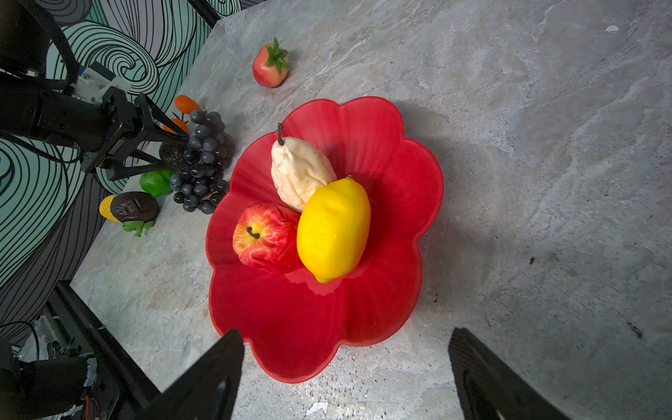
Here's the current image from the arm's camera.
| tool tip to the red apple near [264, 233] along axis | 123 mm. |
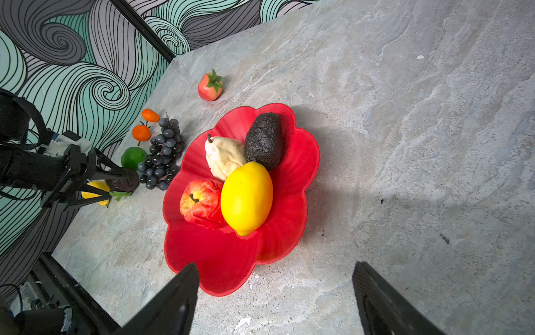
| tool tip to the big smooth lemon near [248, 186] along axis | 135 mm. |
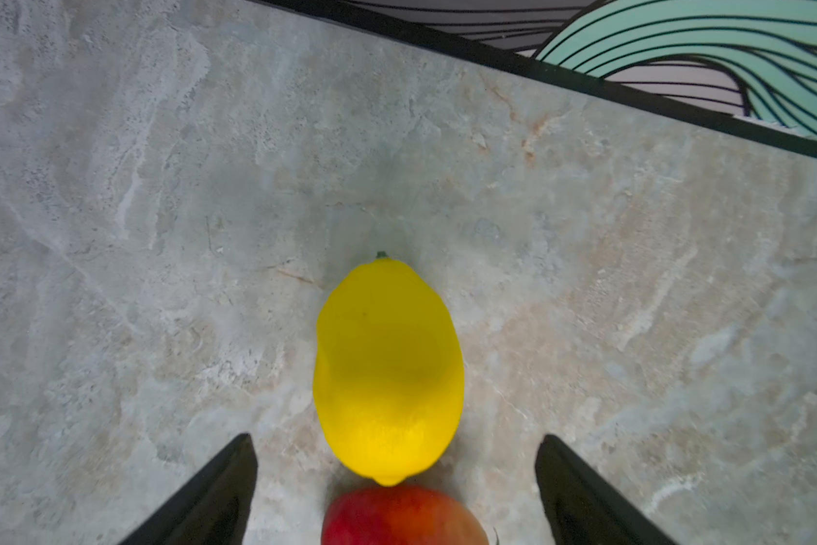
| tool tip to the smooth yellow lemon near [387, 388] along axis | 23 mm. |
